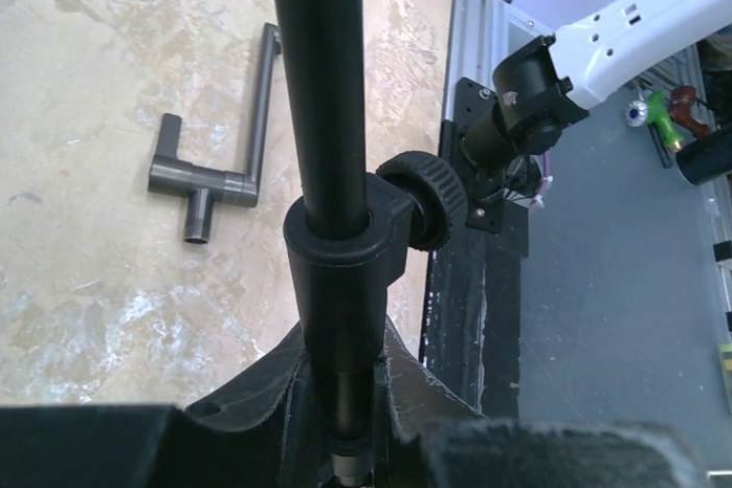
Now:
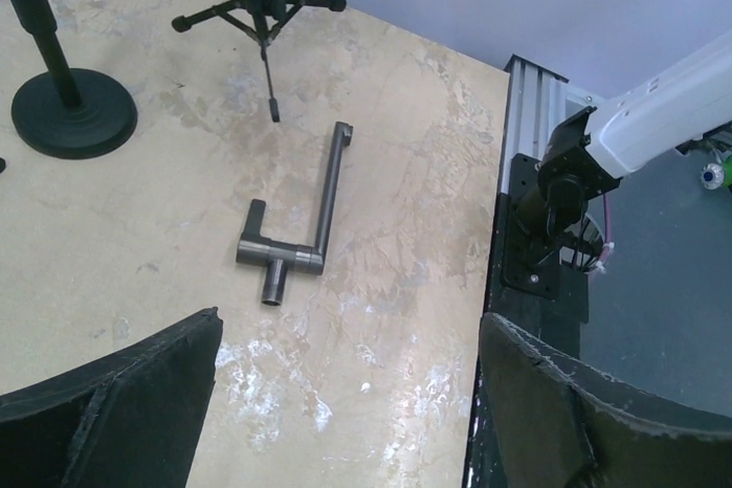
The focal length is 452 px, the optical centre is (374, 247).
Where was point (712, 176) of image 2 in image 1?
[637, 113]
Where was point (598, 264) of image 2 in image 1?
[537, 198]
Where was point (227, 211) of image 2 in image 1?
[131, 126]
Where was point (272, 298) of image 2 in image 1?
[198, 236]
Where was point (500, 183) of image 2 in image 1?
[444, 109]
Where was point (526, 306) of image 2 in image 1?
[471, 241]
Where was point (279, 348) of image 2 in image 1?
[208, 293]
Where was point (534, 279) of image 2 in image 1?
[480, 213]
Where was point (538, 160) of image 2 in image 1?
[483, 87]
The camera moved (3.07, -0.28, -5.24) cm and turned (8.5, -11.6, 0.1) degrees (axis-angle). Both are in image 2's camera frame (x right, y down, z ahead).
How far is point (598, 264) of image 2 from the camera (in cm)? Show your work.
In image 1: (537, 198)
Lens distortion: small
With the camera's turn undone = (537, 198) rotated by (-8.5, 11.6, -0.1) degrees = (649, 264)
Parallax in x = 649 - 598 = 51 px
Pixels from centre = 649 - 374 = 275 px
Depth = (focal length * move right - pixels from centre * move ahead) / parallax = (452 * 3.07 - 275 * (-5.24)) / 51 = (1387.64 - (-1441)) / 51 = 2828.64 / 51 = 55.5 cm
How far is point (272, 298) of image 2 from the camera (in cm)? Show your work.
In image 1: (198, 236)
Lens distortion: small
With the camera's turn undone = (198, 236) rotated by (-8.5, 11.6, -0.1) degrees = (296, 303)
Parallax in x = 296 - 272 = 24 px
Pixels from centre = 296 - 374 = -78 px
Depth = (focal length * move right - pixels from centre * move ahead) / parallax = (452 * 3.07 - (-78) * (-5.24)) / 24 = (1387.64 - 408.72) / 24 = 978.92 / 24 = 40.8 cm
